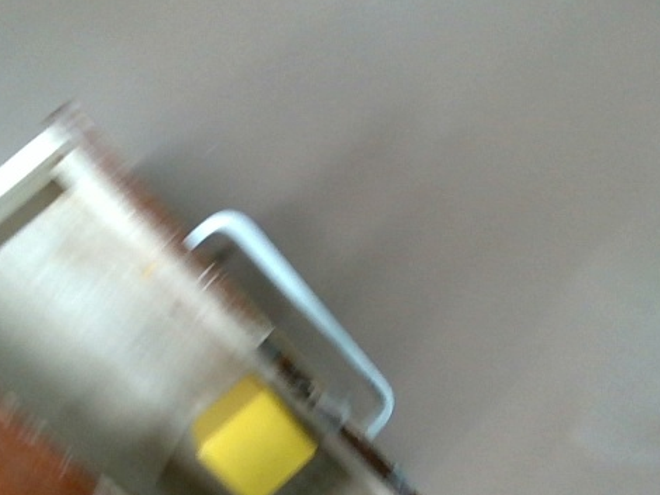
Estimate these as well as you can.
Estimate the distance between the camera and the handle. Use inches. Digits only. 18.7
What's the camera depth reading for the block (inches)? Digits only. 11.7
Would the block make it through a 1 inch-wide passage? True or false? False.
